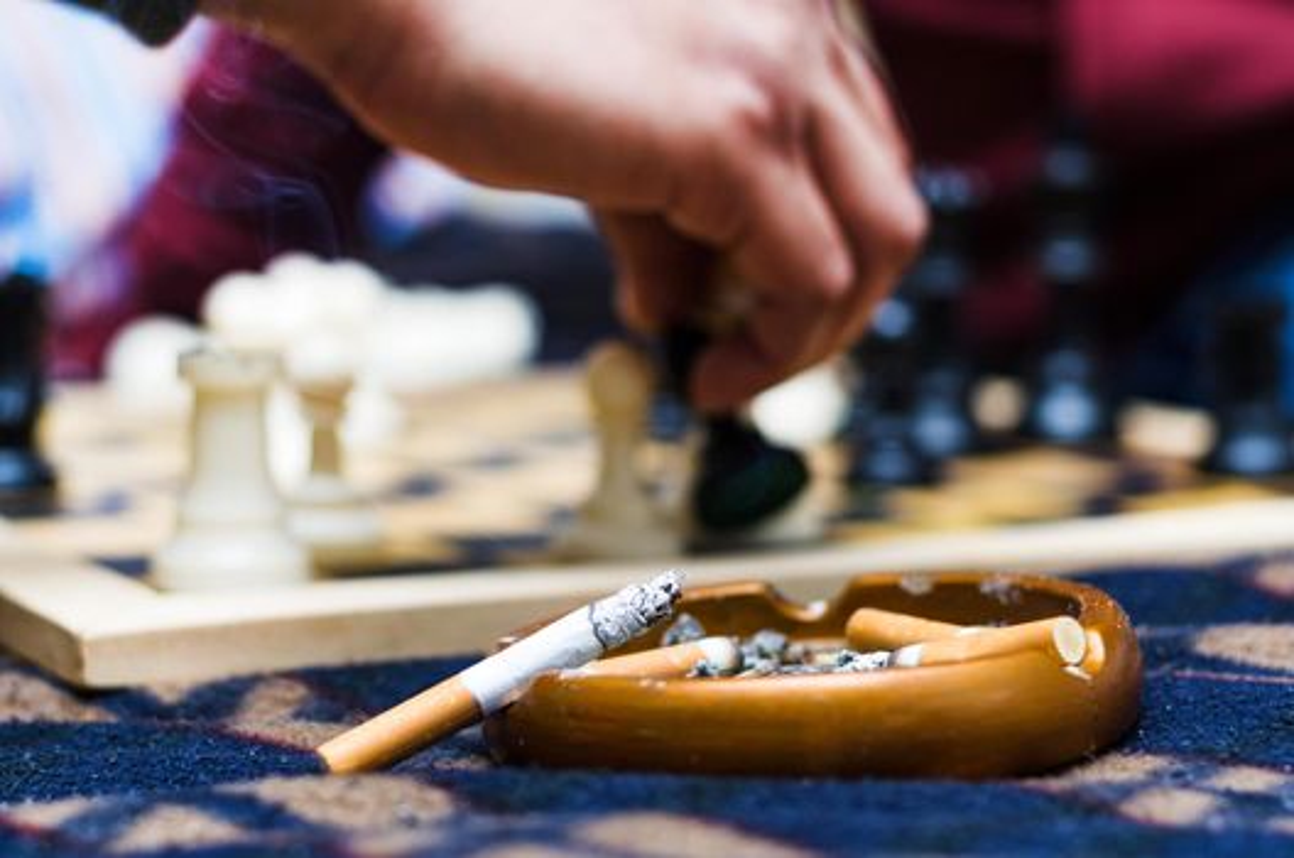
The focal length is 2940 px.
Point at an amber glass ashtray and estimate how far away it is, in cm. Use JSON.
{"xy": [858, 702], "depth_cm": 44.9}
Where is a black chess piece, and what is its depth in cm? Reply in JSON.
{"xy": [1072, 302], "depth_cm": 82.0}
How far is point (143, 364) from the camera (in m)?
0.928
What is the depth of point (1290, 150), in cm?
91.0
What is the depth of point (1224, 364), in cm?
74.6
